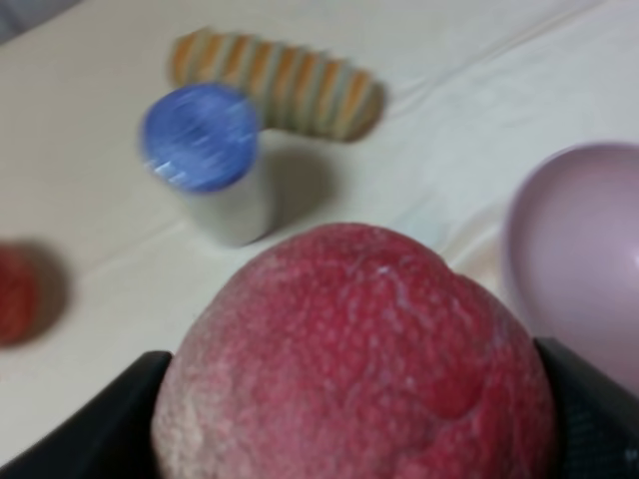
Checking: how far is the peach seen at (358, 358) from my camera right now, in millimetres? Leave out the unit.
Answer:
80
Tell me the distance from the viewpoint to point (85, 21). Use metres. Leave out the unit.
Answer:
0.476
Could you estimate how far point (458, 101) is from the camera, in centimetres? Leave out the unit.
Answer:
45.3
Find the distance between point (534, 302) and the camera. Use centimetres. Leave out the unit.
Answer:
39.5
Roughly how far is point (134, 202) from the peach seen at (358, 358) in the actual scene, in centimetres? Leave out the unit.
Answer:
38.0
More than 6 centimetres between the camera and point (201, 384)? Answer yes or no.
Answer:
yes
